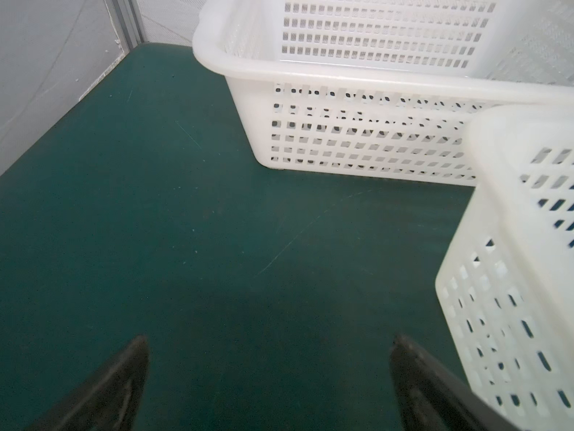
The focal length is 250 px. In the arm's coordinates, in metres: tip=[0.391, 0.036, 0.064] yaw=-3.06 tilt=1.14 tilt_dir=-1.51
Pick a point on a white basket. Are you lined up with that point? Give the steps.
White basket: pixel (528, 283)
Spot straight below the gripper: (265, 371)
Error right in the image ~ 0.073 m
Error up in the image ~ 0.009 m
Image right, in the arm's axes = (cos(yaw), sin(yaw)) = (cos(-3.06), sin(-3.06)) = (-0.997, -0.082)
Image up, in the arm's axes = (-sin(yaw), cos(yaw)) = (0.082, -0.997)
Move = error right * image right + error up * image up = 0.073 * (-0.997, -0.082) + 0.009 * (0.082, -0.997) = (-0.072, -0.015) m
New position = tip + move = (0.391, 0.036) + (-0.072, -0.015) = (0.319, 0.021) m
Length of the move = sqrt((-0.072)**2 + (-0.015)**2) = 0.074 m
Lined up (within 0.02 m)? 0.074 >= 0.02, so no
